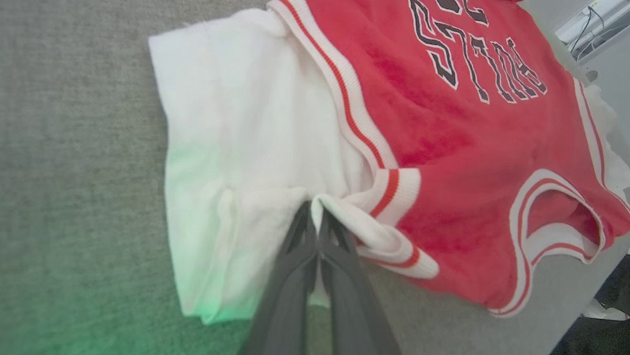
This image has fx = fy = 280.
Any garment in view? Write 1 for yes and 0 for no. Answer: 1
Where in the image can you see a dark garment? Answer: The camera can't see the dark garment from here.
I need to know: is pixel (18, 104) over 5 cm from the camera? Write 1 for yes and 0 for no. Answer: 1
